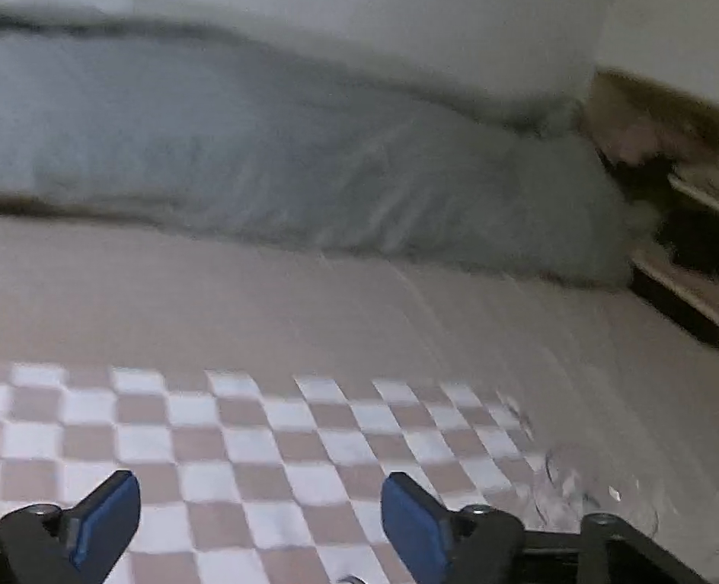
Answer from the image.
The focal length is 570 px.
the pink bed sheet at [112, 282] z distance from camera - 71.8 cm
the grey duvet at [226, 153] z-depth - 97.4 cm
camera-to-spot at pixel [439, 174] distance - 123.6 cm
